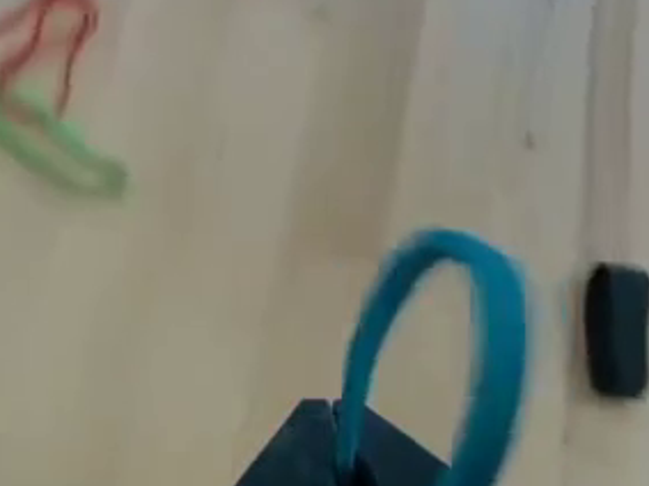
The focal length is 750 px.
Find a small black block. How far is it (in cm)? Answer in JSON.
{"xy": [622, 292], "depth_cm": 33.5}
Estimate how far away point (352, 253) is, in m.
0.338
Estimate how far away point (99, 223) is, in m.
0.324
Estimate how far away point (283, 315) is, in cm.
32.5
